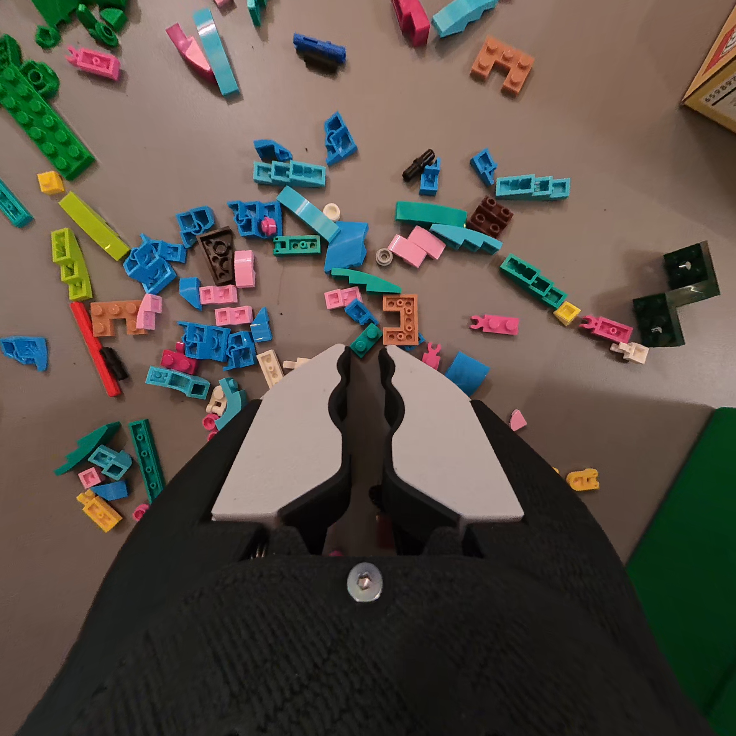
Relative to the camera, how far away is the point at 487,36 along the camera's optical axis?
0.143m

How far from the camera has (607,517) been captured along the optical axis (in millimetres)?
151

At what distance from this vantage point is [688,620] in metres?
0.117

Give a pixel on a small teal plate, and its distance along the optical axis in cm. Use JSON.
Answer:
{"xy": [366, 339], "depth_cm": 14.5}

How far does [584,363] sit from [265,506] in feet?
0.506

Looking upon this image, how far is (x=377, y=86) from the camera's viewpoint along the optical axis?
0.144 metres

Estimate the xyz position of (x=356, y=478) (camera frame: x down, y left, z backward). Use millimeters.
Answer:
(54, 6, -151)

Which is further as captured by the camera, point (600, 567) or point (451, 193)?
point (451, 193)

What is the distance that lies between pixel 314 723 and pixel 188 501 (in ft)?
0.149

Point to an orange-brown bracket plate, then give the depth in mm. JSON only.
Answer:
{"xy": [411, 320], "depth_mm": 144}

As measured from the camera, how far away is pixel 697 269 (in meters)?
0.133

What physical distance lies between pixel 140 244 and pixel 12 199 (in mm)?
60

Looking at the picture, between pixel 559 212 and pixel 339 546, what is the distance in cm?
19.3

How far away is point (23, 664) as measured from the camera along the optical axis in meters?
0.155

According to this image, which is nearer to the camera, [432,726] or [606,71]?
[432,726]

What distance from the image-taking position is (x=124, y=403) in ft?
0.493

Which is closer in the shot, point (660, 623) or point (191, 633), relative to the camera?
point (191, 633)

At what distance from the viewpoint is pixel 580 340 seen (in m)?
0.148

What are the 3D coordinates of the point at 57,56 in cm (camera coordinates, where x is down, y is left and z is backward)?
(-14.5, 14.5, -14.4)
